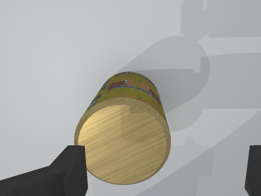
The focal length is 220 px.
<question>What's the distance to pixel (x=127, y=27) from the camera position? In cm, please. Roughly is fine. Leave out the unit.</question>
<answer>25</answer>
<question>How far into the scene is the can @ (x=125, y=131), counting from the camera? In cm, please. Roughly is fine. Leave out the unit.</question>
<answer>16</answer>
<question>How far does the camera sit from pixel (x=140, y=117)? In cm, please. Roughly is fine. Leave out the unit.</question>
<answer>16</answer>
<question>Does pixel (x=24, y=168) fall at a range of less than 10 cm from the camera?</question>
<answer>No</answer>
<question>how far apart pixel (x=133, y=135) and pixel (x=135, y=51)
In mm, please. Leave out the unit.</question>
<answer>121</answer>
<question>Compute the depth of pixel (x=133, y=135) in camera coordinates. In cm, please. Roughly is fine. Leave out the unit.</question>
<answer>16</answer>
